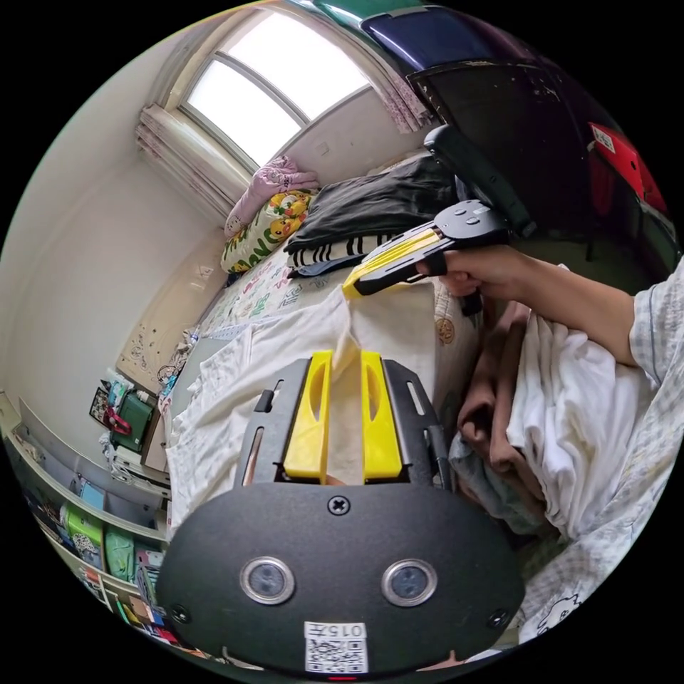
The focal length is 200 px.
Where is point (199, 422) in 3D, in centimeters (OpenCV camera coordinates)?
(-47.3, 24.2, 52.6)

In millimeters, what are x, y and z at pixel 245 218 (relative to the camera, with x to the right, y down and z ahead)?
(-976, -1291, 1594)

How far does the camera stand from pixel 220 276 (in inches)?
100.12

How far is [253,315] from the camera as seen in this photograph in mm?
757

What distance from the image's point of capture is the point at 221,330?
1042mm

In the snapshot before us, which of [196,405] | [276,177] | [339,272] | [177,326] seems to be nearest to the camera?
[339,272]

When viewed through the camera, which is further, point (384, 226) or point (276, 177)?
point (276, 177)

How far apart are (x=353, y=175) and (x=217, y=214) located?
2055 mm

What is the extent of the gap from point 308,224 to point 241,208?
5.393 ft

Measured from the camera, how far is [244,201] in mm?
1453

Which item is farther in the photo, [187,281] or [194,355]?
[187,281]

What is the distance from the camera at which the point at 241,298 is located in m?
1.13

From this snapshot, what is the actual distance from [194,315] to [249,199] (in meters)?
1.76

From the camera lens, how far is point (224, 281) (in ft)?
8.42

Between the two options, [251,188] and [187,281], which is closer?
[251,188]

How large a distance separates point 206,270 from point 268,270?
7.153 feet

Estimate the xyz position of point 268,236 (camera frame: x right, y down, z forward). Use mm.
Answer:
(-622, -935, 1445)

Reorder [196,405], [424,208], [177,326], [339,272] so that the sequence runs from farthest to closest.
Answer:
1. [177,326]
2. [196,405]
3. [339,272]
4. [424,208]

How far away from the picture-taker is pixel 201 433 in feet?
1.58

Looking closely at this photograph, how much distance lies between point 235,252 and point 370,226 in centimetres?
199.0

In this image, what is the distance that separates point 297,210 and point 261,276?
811 millimetres

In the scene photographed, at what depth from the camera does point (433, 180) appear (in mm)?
366

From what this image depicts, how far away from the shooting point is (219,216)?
218.7 centimetres
